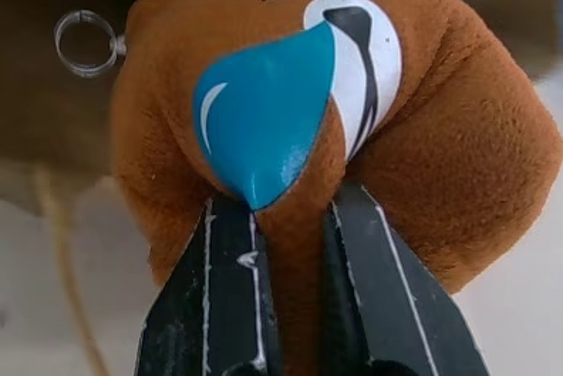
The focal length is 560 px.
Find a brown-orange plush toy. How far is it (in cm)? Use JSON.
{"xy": [265, 97], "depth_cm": 8.3}
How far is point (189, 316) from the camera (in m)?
0.064
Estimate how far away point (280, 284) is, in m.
0.080
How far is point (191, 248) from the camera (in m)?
0.071
